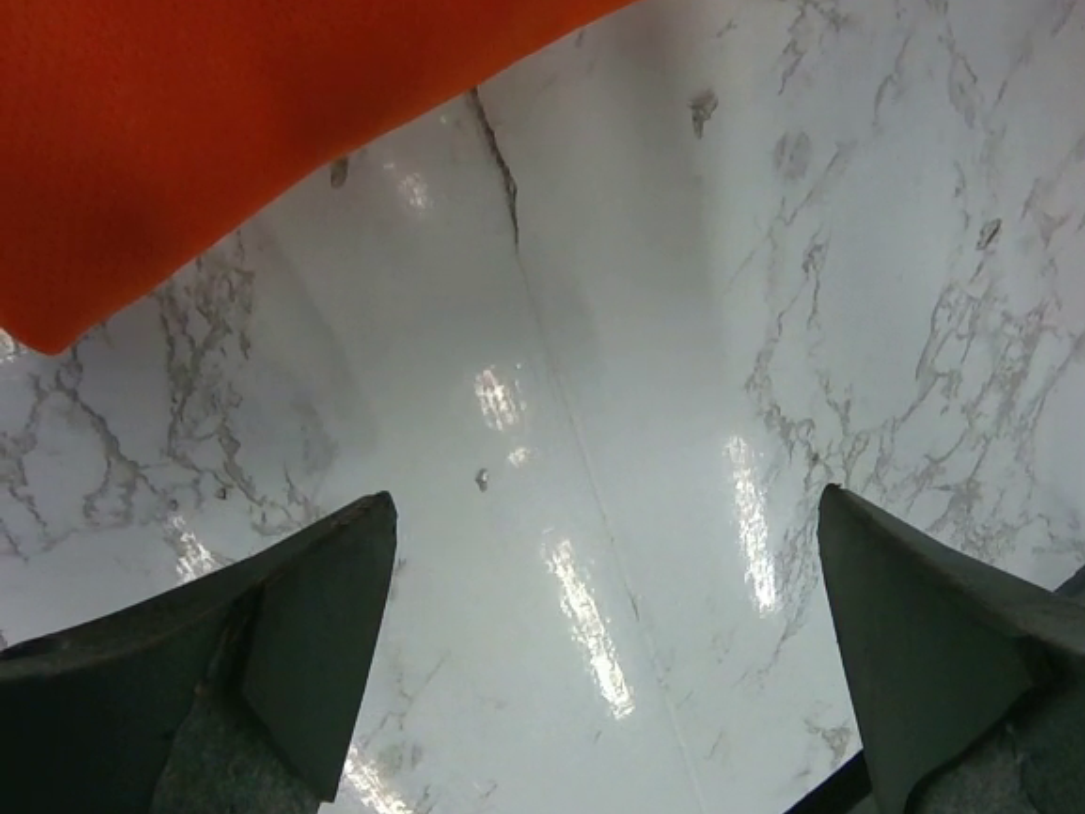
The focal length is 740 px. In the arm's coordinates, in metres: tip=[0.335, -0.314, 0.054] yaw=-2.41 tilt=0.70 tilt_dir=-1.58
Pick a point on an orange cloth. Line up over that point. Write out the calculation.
Orange cloth: pixel (173, 94)
Where the gripper would land: (522, 440)
Error right in the image ≈ -0.061 m
Error up in the image ≈ 0.077 m
Image right, in the arm's axes = (cos(yaw), sin(yaw)) = (cos(-2.41), sin(-2.41)) = (-0.744, -0.668)
Image up, in the arm's axes = (-sin(yaw), cos(yaw)) = (0.668, -0.744)
Move = error right × image right + error up × image up = -0.061 × (-0.744, -0.668) + 0.077 × (0.668, -0.744) = (0.097, -0.017) m
New position = tip + move = (0.335, -0.314) + (0.097, -0.017) = (0.432, -0.331) m
Distance to move = √(0.097² + (-0.017)²) = 0.098 m
Lined up to begin with (within 0.02 m)? 0.098 ≥ 0.02, so no
